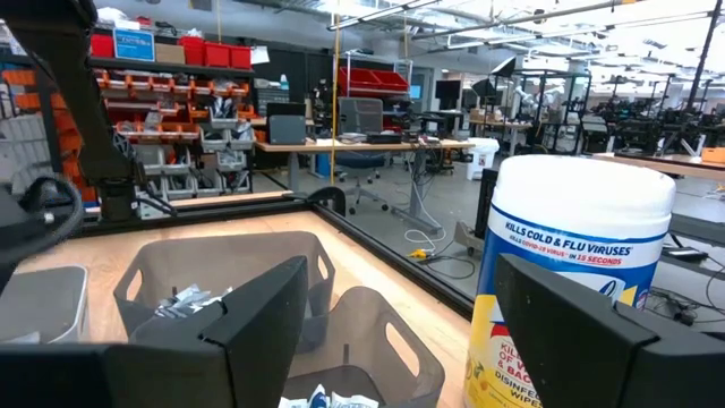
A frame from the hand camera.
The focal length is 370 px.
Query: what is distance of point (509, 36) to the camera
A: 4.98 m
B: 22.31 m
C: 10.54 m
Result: A: 4.98 m
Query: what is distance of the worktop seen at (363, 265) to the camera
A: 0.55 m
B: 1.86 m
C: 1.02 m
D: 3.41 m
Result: A: 0.55 m
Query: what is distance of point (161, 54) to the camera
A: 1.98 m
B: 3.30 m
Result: A: 1.98 m
